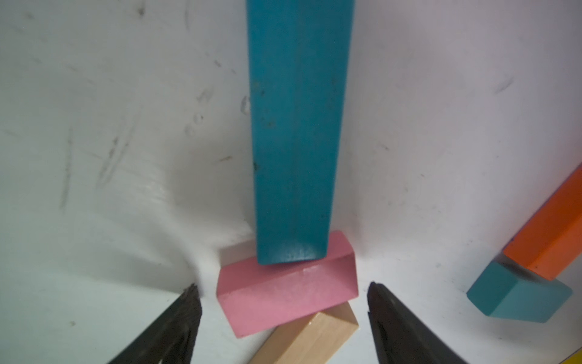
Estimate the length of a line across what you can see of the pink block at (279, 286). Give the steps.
Actual size ≈ 5.9 cm
Edges: (221, 305), (355, 262)
Apparent size = √((355 - 221)² + (305 - 262)²) = 141 px
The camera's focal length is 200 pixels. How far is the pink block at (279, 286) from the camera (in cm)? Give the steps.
Distance from the camera = focal length × actual size / apparent size = 200 × 5.9 / 141 = 8.4 cm
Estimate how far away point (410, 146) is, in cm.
8.5
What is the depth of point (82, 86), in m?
0.06
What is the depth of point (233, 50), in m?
0.06
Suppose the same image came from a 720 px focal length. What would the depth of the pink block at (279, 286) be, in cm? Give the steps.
Distance from the camera = focal length × actual size / apparent size = 720 × 5.9 / 141 = 30.1 cm
